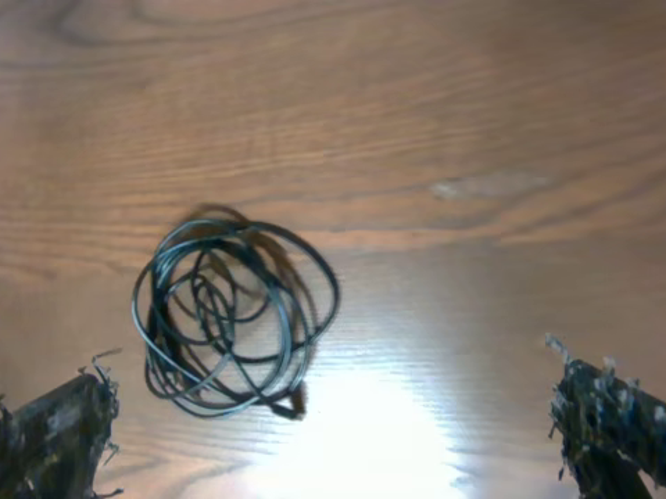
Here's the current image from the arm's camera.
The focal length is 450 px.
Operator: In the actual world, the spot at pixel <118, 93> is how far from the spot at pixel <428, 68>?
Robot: 28.2 cm
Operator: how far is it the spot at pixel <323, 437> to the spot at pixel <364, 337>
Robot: 9.4 cm
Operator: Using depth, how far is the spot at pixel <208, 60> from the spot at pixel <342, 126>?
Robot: 13.6 cm
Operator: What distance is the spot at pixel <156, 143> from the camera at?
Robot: 40.7 cm
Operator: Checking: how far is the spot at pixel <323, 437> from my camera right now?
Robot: 38.1 cm
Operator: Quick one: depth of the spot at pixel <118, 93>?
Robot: 41.4 cm
